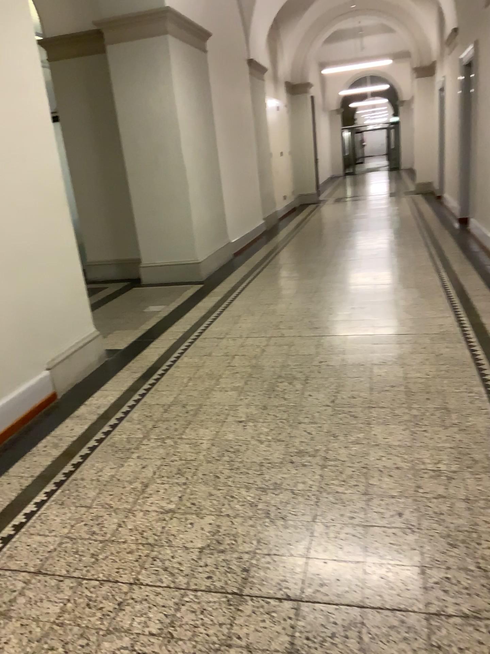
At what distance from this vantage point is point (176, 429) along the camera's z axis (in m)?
3.02

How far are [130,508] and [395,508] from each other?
1115 millimetres

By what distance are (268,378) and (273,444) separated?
0.84m

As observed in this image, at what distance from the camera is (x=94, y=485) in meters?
2.56

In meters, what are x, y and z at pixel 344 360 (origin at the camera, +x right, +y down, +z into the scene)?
(0.68, 0.27, 3.69)

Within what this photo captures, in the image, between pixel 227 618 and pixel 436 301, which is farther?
pixel 436 301

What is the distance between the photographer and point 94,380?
3822 mm

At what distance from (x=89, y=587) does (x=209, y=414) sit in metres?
1.33

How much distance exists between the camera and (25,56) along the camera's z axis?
3.29m

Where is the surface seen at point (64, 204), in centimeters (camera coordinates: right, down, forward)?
(-125, -80, 377)

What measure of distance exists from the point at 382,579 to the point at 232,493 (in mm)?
776

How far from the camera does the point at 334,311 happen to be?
473 centimetres

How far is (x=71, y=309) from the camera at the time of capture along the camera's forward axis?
384cm

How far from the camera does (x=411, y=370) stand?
3418 millimetres

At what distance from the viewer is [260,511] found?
225cm

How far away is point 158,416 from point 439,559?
179 centimetres

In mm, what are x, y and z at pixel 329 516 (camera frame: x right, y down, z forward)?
(340, 781, 2166)

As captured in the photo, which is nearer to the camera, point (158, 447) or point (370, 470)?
point (370, 470)

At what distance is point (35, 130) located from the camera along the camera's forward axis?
11.2 ft

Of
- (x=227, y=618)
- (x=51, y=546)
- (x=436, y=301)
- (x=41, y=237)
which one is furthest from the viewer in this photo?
(x=436, y=301)

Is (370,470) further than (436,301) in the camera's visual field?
No

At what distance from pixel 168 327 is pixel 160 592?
10.2 feet

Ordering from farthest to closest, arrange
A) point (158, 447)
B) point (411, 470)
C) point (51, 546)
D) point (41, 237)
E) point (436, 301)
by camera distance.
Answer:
point (436, 301), point (41, 237), point (158, 447), point (411, 470), point (51, 546)
